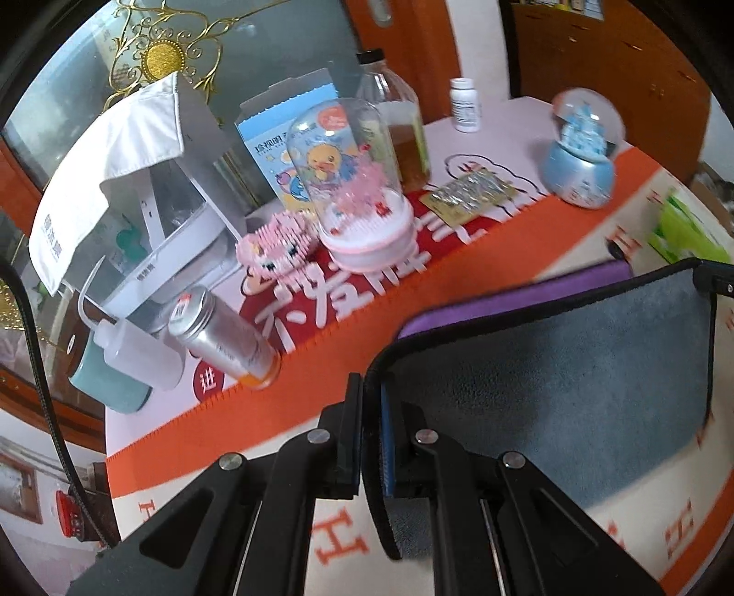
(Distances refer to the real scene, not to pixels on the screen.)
I'd like to know the distance between the spot at pixel (211, 160) and the spot at pixel (430, 105).

16.9 inches

What depth would a depth sensor at the camera report for the spot at pixel (171, 342)?

13.7 inches

Tell me the distance from the camera to the spot at pixel (332, 383).

10.0 inches

Can you tell me whether the spot at pixel (311, 148) or the spot at pixel (202, 417) is closer to the camera?

the spot at pixel (311, 148)

does the spot at pixel (211, 160) sit further than 6 inches away from the lens

yes

Does the spot at pixel (430, 105) lie farther from the camera than the spot at pixel (529, 133)?

yes

